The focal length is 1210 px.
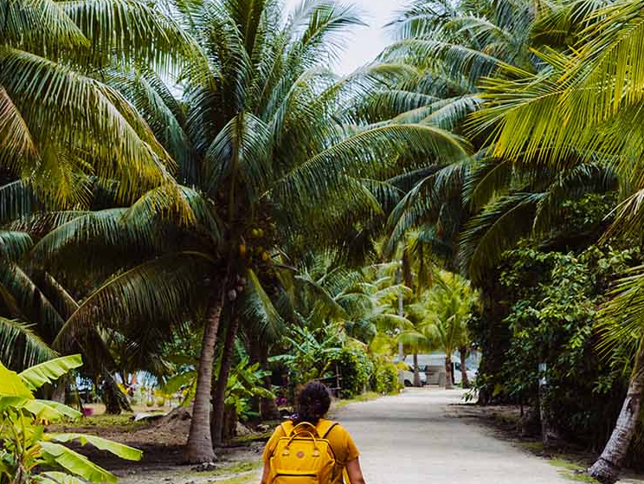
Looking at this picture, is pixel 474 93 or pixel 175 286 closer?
pixel 175 286

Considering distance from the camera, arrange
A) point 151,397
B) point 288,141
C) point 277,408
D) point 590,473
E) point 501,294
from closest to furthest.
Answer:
point 590,473 → point 288,141 → point 501,294 → point 277,408 → point 151,397

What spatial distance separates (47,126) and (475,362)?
62.5 metres

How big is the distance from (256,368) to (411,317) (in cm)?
3993

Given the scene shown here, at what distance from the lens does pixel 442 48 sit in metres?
28.5

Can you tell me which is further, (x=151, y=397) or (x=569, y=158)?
(x=151, y=397)

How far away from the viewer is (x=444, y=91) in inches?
1189

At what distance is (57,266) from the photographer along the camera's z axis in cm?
2317

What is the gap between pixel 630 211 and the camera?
14979 mm

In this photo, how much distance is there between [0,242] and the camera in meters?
23.7

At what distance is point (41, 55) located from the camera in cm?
1673

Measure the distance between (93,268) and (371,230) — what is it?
10.9 metres

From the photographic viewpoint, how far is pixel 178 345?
112 feet

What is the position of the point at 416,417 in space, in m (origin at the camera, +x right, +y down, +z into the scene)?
(2.59, 4.81, 33.08)

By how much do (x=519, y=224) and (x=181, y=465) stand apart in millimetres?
8286

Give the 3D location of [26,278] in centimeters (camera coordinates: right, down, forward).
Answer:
(-636, 78, 2585)

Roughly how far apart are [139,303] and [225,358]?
143 inches

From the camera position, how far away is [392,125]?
867 inches

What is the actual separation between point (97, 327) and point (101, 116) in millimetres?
7938

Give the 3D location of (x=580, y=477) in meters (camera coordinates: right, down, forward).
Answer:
(3.94, 3.60, 18.53)

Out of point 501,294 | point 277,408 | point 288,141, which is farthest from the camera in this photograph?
point 277,408

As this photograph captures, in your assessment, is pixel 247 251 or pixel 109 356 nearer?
pixel 247 251

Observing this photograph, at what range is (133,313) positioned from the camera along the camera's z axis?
2197 centimetres
